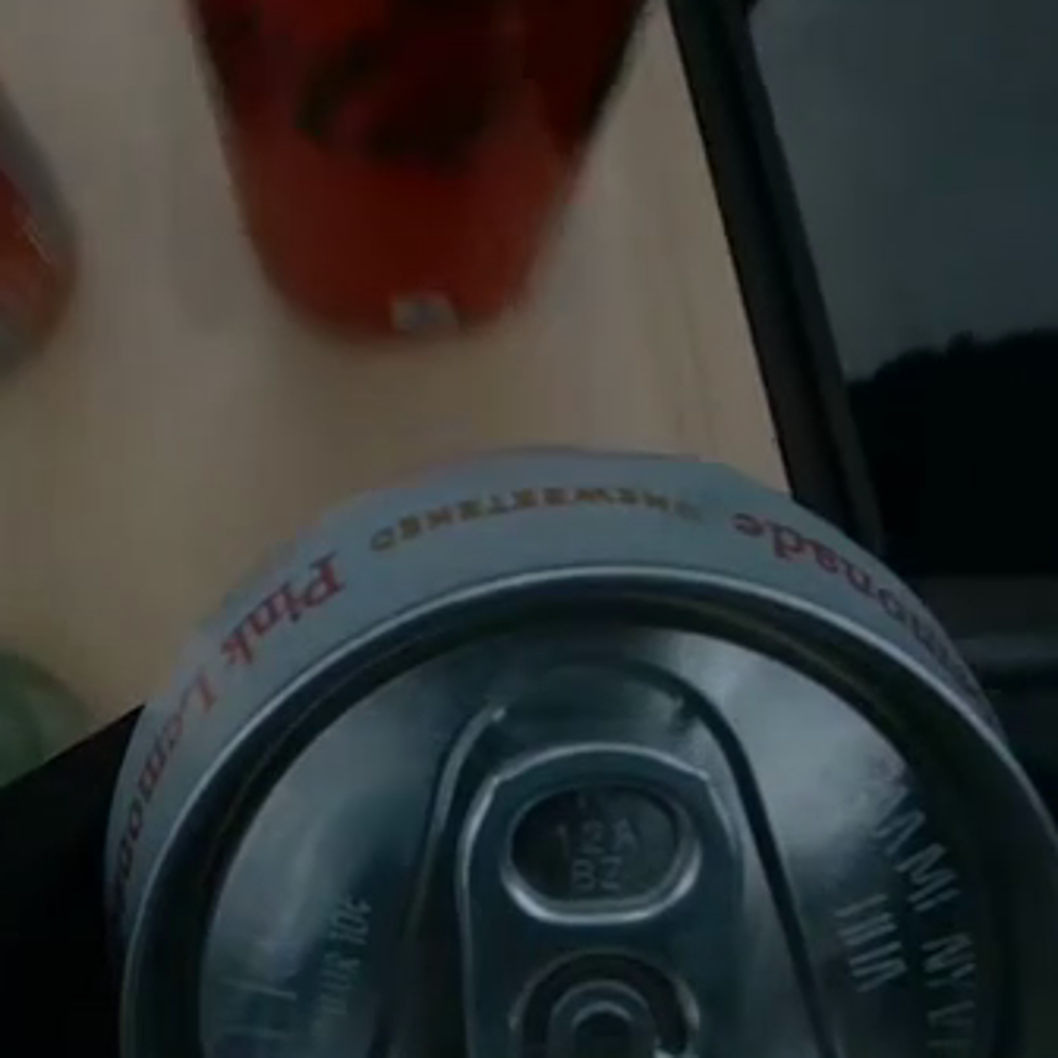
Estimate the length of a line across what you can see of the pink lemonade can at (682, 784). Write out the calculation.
True span ~ 6.1 cm
Edges: (121, 784), (1024, 784)
Span in pixels = 1024 - 121 = 903 px
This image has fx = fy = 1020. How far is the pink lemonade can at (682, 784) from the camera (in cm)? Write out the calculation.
Distance from the camera = focal length * true span / span in pixels = 1020 * 6.1 / 903 = 6.9 cm
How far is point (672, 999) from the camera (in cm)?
6.7
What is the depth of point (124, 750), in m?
0.085
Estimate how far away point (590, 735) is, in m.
0.065
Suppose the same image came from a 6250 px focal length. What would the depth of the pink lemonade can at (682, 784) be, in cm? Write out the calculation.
Distance from the camera = focal length * true span / span in pixels = 6250 * 6.1 / 903 = 42.2 cm
